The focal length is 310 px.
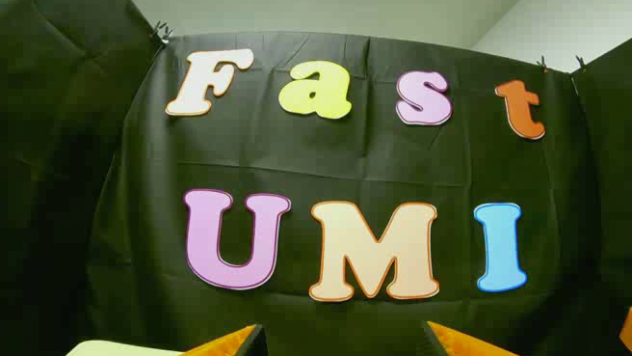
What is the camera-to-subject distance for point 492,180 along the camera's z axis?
28.98 inches

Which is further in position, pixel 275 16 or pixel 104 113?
pixel 275 16

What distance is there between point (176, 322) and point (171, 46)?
109.9cm

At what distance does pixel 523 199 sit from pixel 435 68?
551 mm

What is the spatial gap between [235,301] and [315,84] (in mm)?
748

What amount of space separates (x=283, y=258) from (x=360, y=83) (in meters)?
0.62

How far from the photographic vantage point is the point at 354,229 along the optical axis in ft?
2.46

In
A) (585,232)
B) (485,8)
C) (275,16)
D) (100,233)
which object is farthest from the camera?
(275,16)

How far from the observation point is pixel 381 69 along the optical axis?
2.994ft

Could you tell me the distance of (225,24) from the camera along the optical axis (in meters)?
2.10

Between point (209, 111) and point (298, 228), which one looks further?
point (209, 111)

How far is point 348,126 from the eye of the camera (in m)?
0.86

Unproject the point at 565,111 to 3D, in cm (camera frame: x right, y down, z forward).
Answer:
(83.1, -25.9, 75.2)

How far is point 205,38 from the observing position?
1.02m

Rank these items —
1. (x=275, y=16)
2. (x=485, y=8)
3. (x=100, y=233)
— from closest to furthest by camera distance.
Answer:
(x=100, y=233) → (x=485, y=8) → (x=275, y=16)

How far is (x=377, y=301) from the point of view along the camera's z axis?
0.69 m

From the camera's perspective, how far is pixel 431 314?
65.7cm

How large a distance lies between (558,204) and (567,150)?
21.1cm

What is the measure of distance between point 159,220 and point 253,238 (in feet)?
0.97

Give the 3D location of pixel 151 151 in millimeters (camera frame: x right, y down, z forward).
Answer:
(-516, -90, 854)

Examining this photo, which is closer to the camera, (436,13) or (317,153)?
(317,153)

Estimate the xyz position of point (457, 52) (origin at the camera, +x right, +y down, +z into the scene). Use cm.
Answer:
(49.0, -50.9, 91.3)

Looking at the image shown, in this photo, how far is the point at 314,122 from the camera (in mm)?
866
